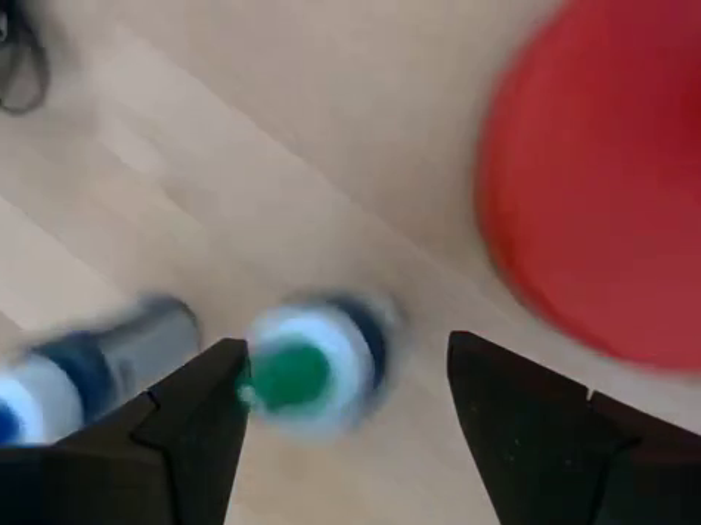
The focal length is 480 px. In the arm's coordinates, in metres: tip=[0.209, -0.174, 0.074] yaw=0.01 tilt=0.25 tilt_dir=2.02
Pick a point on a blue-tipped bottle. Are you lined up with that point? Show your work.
Blue-tipped bottle: pixel (52, 391)
Where the gripper would land: (354, 289)
Error right in the image: about -0.074 m
Error up in the image: about -0.014 m
Image right, in the arm's axes = (cos(yaw), sin(yaw)) = (cos(0.01), sin(0.01)) = (1.000, 0.010)
Image up, in the arm's axes = (-sin(yaw), cos(yaw)) = (-0.010, 1.000)
Move = error right * image right + error up * image up = -0.074 * (1.000, 0.010) + (-0.014) * (-0.010, 1.000) = (-0.074, -0.015) m
Target = tip + move = (0.209, -0.174) + (-0.074, -0.015) = (0.135, -0.189) m
Length of the move = sqrt((-0.074)^2 + (-0.015)^2) = 0.076 m
Lined up (within 0.02 m)? 0.076 >= 0.02, so no
